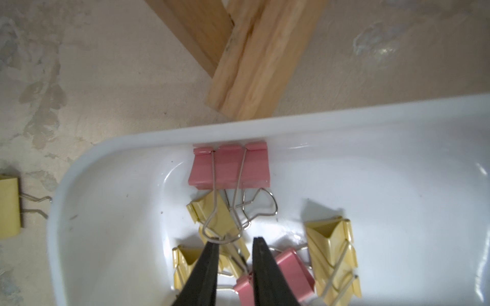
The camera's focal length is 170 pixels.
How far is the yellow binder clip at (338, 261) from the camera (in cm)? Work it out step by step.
Real span ≈ 2.8 cm
Opposite edges: (312, 266), (356, 258)
Apparent span = √((356 − 312)² + (266 − 258)²) = 45 px
Distance from the camera = focal length × real span / apparent span = 170 × 2.8 / 45 = 10.6 cm
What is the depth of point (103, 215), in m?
0.09
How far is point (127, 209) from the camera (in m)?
0.11
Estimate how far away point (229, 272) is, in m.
0.13
